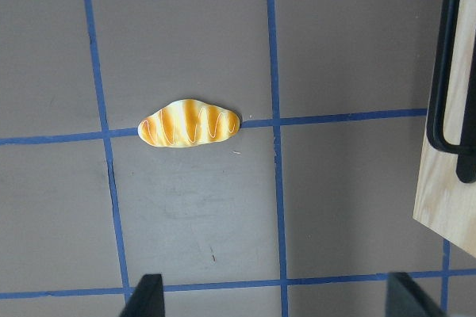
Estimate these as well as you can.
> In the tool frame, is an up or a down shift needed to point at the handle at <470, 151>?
up
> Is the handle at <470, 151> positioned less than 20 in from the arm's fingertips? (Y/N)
Y
